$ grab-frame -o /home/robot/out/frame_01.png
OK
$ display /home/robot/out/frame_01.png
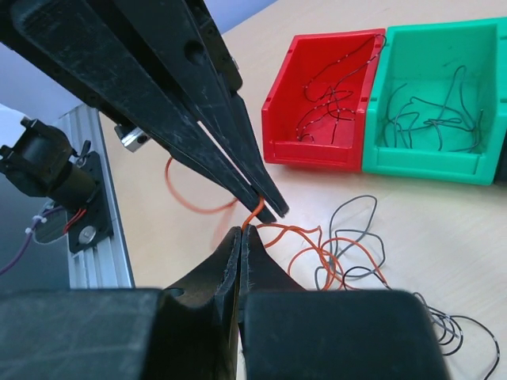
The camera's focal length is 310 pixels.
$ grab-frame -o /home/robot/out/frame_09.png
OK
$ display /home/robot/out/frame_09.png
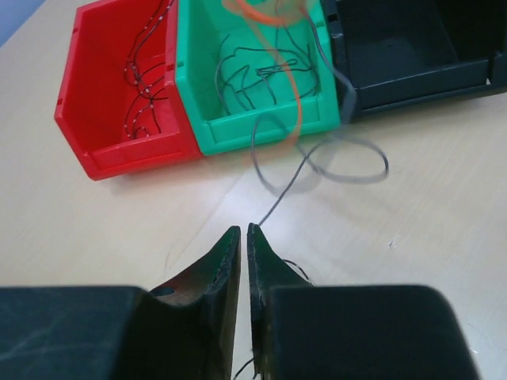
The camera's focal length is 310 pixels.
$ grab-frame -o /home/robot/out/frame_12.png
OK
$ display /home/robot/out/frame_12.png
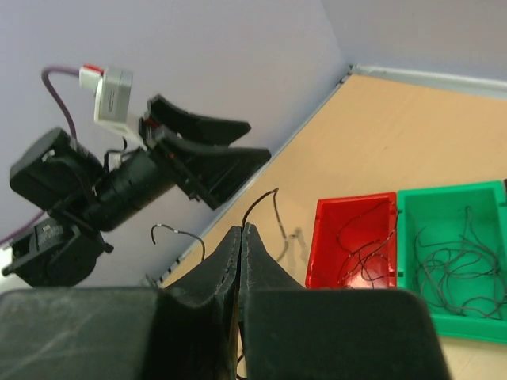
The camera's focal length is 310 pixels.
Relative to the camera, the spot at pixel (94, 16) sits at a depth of 19 inches.
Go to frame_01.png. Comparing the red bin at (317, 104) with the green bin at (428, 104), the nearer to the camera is the green bin.
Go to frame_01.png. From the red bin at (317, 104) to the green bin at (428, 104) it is 6 inches.
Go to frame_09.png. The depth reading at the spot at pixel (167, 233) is 11 inches.
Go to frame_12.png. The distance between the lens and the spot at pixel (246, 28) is 24 inches.
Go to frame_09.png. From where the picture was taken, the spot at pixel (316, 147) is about 11 inches away.
